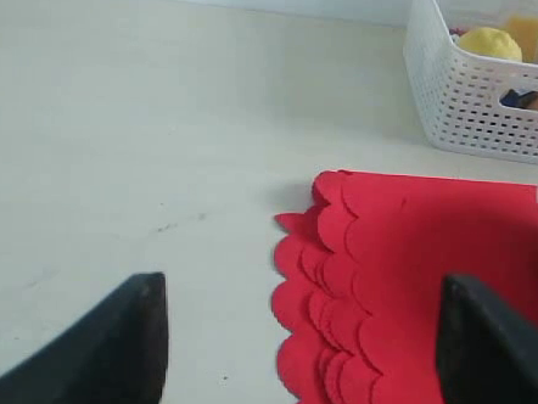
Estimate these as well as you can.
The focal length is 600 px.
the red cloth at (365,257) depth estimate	14.5 inches
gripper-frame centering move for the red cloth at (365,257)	1.5 inches to the right / 4.6 inches down
